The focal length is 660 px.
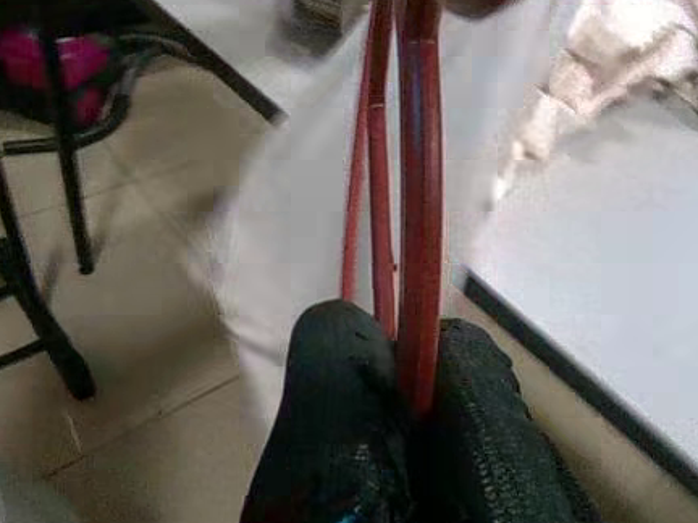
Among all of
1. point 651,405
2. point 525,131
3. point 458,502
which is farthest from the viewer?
point 525,131

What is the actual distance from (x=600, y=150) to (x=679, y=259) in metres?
0.094

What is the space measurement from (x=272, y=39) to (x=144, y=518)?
68.0cm

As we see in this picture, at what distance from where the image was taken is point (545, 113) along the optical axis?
42.6 centimetres

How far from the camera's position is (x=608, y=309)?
308 millimetres

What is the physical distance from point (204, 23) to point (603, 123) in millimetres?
275

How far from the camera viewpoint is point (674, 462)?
26.3 centimetres

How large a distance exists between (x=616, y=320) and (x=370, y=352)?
258 mm

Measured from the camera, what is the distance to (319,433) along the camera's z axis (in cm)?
6.3

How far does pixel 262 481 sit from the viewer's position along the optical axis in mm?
63

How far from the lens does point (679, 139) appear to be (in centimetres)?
43.8

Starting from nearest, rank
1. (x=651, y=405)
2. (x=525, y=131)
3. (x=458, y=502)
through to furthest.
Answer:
(x=458, y=502), (x=651, y=405), (x=525, y=131)

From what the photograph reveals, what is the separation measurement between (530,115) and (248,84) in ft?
0.584

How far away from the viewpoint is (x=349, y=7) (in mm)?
439

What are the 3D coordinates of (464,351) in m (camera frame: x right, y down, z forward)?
(0.013, 0.011, 0.077)

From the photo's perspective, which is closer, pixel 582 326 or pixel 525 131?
pixel 582 326

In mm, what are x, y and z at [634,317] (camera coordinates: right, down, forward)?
(133, 26, 307)

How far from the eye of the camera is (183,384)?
1022 mm

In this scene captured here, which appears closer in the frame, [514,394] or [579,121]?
[514,394]

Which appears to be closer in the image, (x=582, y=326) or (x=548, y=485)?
(x=548, y=485)

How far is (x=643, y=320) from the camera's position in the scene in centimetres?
30.7

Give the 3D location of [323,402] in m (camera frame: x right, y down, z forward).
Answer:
(-0.003, 0.015, 0.067)

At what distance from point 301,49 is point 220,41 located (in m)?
0.053
